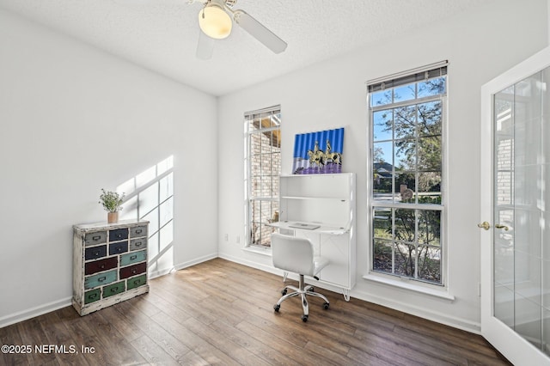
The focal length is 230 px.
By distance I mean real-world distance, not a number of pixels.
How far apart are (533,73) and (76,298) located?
4.53 meters

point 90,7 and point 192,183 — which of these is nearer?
point 90,7

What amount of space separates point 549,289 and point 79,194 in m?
4.27

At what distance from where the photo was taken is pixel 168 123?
3543mm

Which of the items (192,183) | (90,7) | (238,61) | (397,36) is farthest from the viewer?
(192,183)

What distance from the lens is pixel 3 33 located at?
218 centimetres

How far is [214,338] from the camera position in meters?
2.02

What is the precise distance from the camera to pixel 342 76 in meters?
2.88

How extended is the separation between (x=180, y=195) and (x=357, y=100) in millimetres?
2931

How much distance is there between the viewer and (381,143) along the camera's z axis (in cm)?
270

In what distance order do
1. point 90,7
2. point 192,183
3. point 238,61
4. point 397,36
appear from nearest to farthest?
point 90,7
point 397,36
point 238,61
point 192,183

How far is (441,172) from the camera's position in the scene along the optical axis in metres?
2.35

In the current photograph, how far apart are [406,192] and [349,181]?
2.01 ft

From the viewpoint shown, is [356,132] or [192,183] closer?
[356,132]

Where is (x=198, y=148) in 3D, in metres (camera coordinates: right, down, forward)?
(-1.33, -0.60, 3.97)

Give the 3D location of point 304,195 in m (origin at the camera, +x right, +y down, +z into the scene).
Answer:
(0.41, 0.17, 3.18)

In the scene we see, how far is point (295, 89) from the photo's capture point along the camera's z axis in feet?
10.9

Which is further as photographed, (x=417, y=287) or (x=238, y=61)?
(x=238, y=61)

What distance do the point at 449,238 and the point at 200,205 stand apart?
11.4 ft

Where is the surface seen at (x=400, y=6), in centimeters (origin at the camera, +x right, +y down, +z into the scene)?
(114, -162, 211)

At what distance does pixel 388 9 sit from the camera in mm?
2133

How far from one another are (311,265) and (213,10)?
2195mm

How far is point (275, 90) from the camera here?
11.6ft
